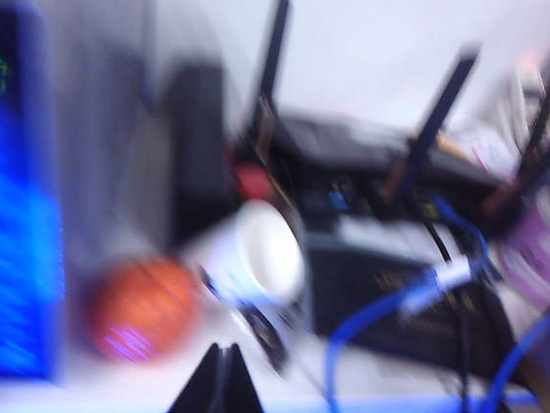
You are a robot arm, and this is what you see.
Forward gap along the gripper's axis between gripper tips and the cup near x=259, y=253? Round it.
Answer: ~20 cm
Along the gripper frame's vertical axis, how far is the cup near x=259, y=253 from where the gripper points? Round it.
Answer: 14 cm down
